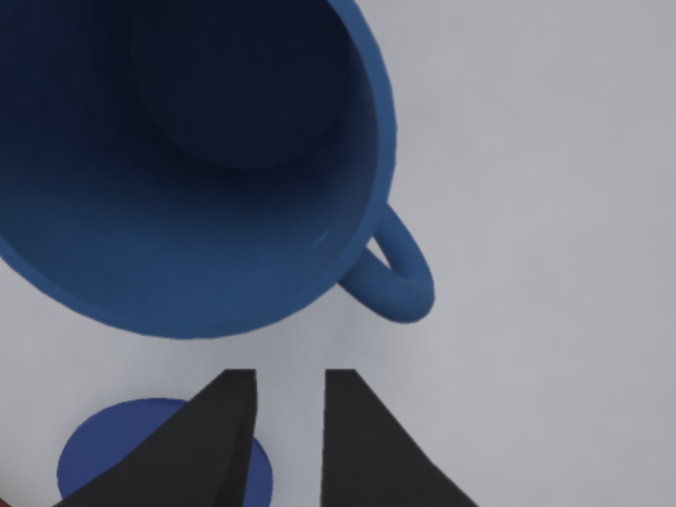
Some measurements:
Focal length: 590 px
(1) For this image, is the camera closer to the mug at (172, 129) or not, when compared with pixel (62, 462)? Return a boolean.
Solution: True
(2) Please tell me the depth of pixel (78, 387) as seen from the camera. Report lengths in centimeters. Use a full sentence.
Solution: The camera is separated from pixel (78, 387) by 23.7 centimeters.
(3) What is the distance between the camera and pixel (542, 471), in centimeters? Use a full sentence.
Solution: The distance between the lens and pixel (542, 471) is 26.5 centimeters.
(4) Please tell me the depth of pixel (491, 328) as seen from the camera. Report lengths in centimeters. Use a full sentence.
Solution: From where the picture was taken, pixel (491, 328) is about 23.1 centimeters away.
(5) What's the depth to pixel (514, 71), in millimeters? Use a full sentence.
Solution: From the viewpoint of this photo, pixel (514, 71) is 189 millimeters away.
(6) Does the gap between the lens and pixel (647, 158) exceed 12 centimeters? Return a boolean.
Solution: True
